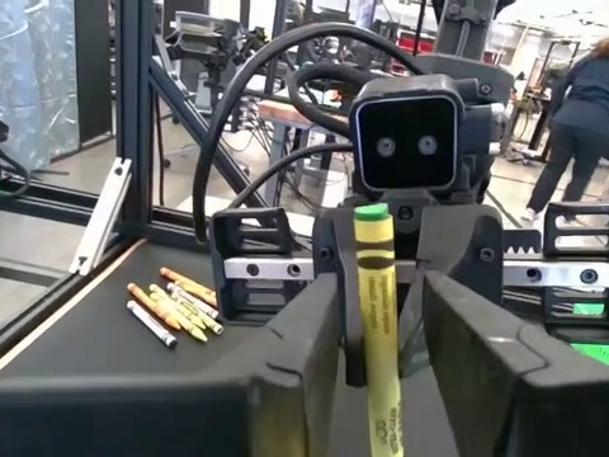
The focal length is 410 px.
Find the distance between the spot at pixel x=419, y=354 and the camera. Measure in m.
0.117m
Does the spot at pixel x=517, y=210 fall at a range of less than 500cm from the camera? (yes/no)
Yes
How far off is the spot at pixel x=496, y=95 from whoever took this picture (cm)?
22.3cm
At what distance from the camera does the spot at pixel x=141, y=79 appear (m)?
0.500m
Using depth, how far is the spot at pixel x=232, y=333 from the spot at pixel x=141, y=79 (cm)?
31.4cm
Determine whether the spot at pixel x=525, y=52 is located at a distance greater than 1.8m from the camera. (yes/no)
Yes
